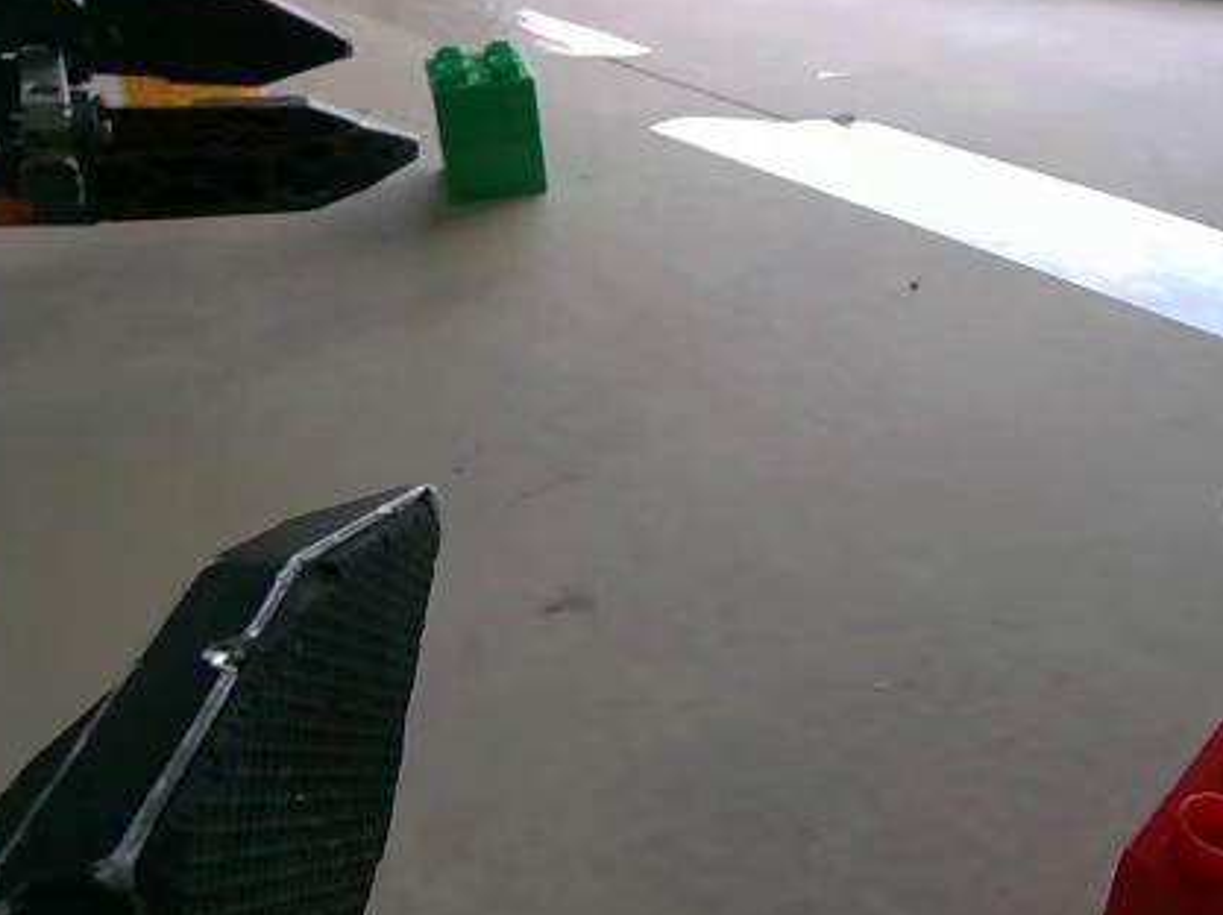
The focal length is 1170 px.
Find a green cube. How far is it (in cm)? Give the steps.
Location: (485, 95)
Endpoints: (478, 58), (497, 197)
Span in the image = sqrt((497 - 478)^2 + (197 - 58)^2) = 140 px
True span: about 4.5 cm
Depth = focal length * true span / span in the image = 1170 * 4.5 / 140 = 37.6 cm
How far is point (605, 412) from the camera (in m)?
0.28
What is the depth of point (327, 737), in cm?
7.7
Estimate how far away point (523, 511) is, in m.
0.25
